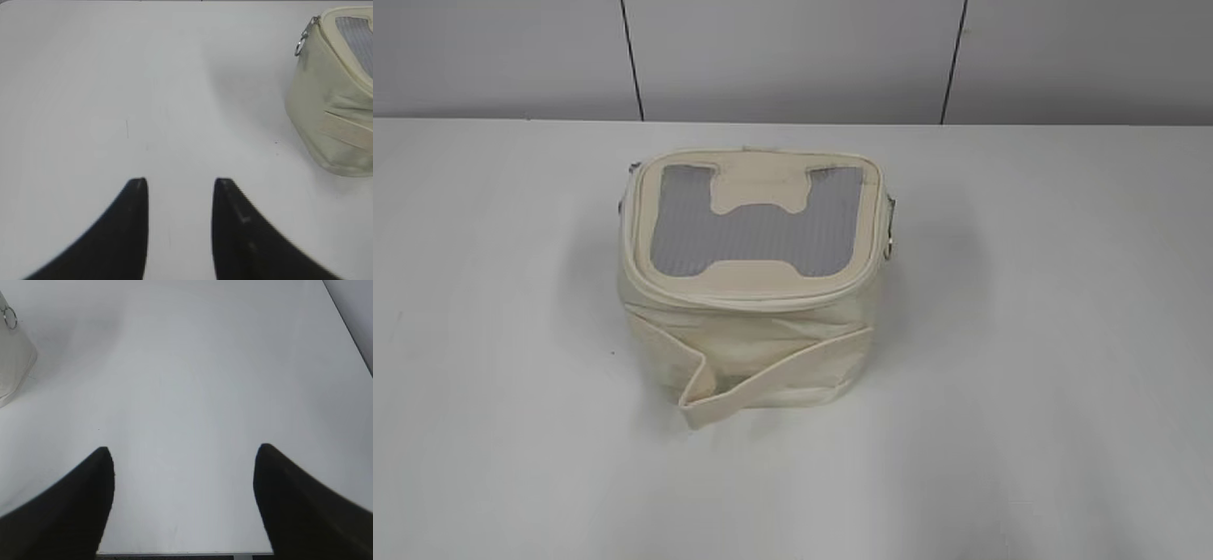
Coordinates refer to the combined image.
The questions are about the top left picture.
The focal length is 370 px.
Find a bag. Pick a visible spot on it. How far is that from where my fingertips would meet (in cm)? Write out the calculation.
Where the fingertips would meet: pixel (181, 204), depth ≈ 12.0 cm
Bag: pixel (350, 100), depth ≈ 31.3 cm
Forward = object depth − fingertip depth = 31.3 − 12.0 = 19.3 cm
Right of the fingertips ≈ 14.5 cm
Down from the fingertips ≈ -3.5 cm
Straight-line distance = √(forward² + right² + down²) = √(19.3² + 14.5² + (-3.5)²) = 24.4 cm
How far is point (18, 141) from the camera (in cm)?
40.2
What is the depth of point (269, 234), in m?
0.084
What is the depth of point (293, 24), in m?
0.591
